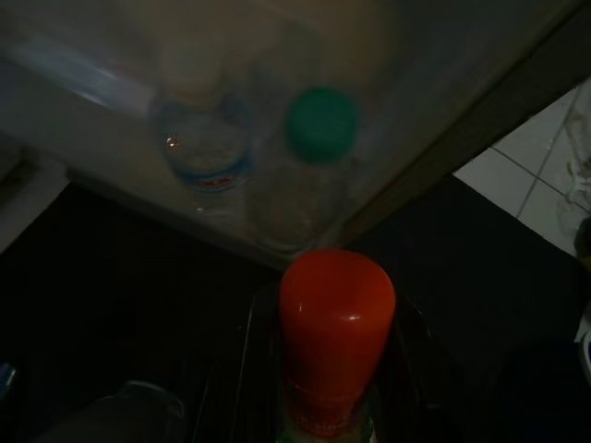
**Question:** Depth of the surface at (319, 427) from the viewer? In cm, please.
**Answer:** The surface at (319, 427) sits about 9.4 cm away.

**Question:** How far is the surface at (245, 365) from me, looking through this camera? In cm, please.
**Answer:** The depth is 7.0 cm.

**Question:** is the camera less than 10 cm away from the surface at (320, 261)
Reply YES or NO.
**Answer:** YES

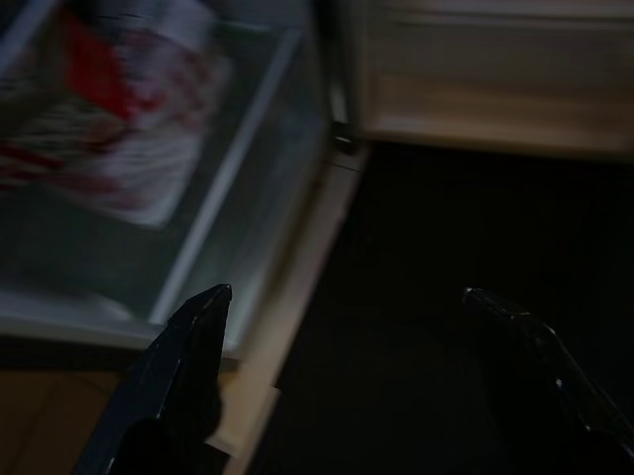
**Question:** Depth of the surface at (330, 274) from the viewer? In cm, please.
**Answer:** The surface at (330, 274) sits about 67.8 cm away.

**Question:** How far is the surface at (550, 375) from me, looking through this camera? In cm, please.
**Answer:** The depth is 7.2 cm.

**Question:** is the camera less than 90 cm away from the surface at (325, 15)
Reply YES or NO.
**Answer:** YES

